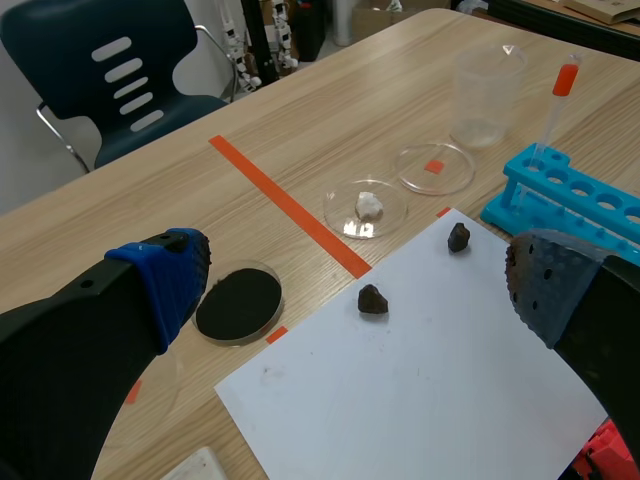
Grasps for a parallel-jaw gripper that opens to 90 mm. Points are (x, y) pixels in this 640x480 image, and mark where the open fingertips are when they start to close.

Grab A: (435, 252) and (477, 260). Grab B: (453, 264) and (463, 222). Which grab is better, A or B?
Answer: B

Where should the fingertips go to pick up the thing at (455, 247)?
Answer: [[437, 239], [478, 246]]

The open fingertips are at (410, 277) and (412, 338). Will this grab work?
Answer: No

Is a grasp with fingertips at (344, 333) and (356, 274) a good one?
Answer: No

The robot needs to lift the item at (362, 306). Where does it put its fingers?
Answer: [[346, 304], [399, 304]]

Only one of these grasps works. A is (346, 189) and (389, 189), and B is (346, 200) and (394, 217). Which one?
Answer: B

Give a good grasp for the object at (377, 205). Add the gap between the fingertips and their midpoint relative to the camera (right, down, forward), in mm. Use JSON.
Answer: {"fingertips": [[346, 209], [391, 207]], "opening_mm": 50, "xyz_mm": [50, -43, 433]}

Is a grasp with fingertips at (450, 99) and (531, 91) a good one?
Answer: Yes

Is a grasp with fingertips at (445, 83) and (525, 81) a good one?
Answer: Yes

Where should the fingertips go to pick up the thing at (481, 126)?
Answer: [[446, 81], [527, 87]]

